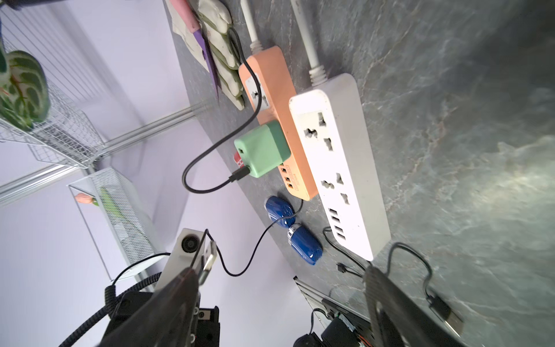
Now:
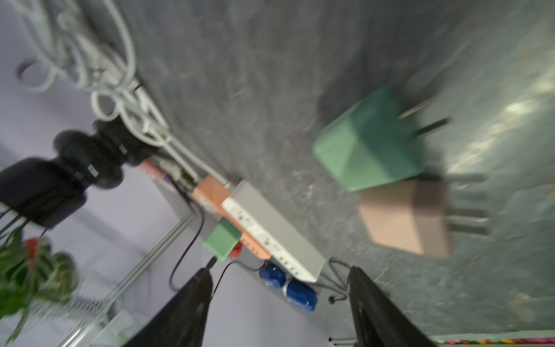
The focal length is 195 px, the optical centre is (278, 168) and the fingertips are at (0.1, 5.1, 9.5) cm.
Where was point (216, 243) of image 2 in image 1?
[257, 154]
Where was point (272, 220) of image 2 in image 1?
[362, 158]
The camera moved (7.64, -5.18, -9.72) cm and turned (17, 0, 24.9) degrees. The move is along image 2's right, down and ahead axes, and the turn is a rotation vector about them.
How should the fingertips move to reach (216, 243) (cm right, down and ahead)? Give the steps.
Same point in image 1: (257, 154)
Lens distortion: small
Without the rotation = (257, 154) rotated by (-17, 0, -24.9) degrees = (265, 221)
Parallax in x = 265 - 216 = 49 px
Pixels from centre = 265 - 278 = -13 px
Depth = (focal length · move right - pixels from centre · move ahead) / parallax = (195 · 7.64 - (-13) · (-9.72)) / 49 = (1489.8 - 126.36) / 49 = 1363.44 / 49 = 27.8 cm
Right of the camera ≈ -9.0 cm
Down from the camera ≈ 10.0 cm
From the fingertips = (right, down, depth) - fingertips = (-9.0, 10.0, 27.8) - (0.1, 5.1, 9.5) = (-9.1, 4.9, 18.3) cm
Between the fingers? no
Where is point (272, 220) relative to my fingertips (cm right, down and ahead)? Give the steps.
Same point in image 1: (362, 158)
Lens distortion: small
Without the rotation = (362, 158) rotated by (-17, 0, -24.9) degrees = (362, 180)
Parallax in x = 362 - 272 = 90 px
Pixels from centre = 362 - 278 = 84 px
Depth = (focal length · move right - pixels from centre · move ahead) / parallax = (195 · 7.64 - 84 · (-9.72)) / 90 = (1489.8 - (-816.48)) / 90 = 2306.28 / 90 = 25.6 cm
Right of the camera ≈ -0.9 cm
Down from the camera ≈ 6.3 cm
From the fingertips = (right, down, depth) - fingertips = (-0.9, 6.3, 25.6) - (0.1, 5.1, 9.5) = (-1.0, 1.2, 16.1) cm
Between the fingers? no
